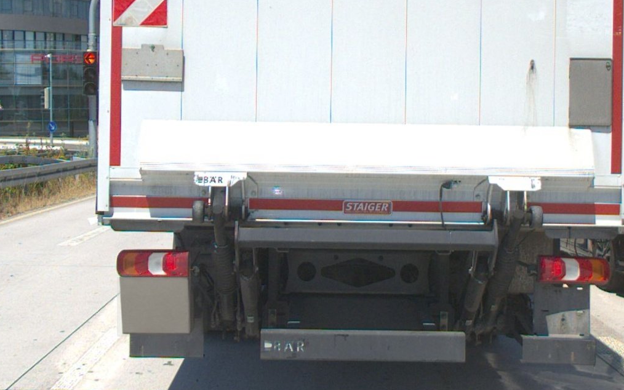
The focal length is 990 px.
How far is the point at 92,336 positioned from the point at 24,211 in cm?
1057

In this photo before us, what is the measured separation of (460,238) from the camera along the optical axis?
696cm

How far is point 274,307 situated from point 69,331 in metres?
2.91

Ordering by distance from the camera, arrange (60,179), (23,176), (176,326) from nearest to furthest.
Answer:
1. (176,326)
2. (23,176)
3. (60,179)

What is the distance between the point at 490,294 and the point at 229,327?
52.7 inches

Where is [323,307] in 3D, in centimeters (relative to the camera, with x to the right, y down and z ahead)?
(6, 56, 528)

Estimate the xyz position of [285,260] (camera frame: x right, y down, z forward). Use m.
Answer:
(-0.13, 0.31, 4.93)

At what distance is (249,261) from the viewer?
22.7 feet

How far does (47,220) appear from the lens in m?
16.0

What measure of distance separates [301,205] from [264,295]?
491mm

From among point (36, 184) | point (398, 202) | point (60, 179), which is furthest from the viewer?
point (60, 179)

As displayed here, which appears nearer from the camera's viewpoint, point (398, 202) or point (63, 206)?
point (398, 202)

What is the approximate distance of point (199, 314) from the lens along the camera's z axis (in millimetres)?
5046

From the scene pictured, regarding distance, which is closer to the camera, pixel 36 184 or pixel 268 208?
pixel 268 208

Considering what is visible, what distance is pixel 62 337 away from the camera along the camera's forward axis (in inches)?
288

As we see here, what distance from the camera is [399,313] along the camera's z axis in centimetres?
504

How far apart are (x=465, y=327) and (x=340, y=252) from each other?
0.73 metres

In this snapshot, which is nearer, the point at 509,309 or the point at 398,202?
the point at 398,202

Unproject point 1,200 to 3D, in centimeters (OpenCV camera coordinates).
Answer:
(-565, 10, 1818)

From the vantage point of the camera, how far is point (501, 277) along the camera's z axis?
19.1ft

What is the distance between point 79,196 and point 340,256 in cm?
1679

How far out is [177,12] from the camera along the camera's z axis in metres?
4.87

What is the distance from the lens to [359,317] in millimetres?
5291
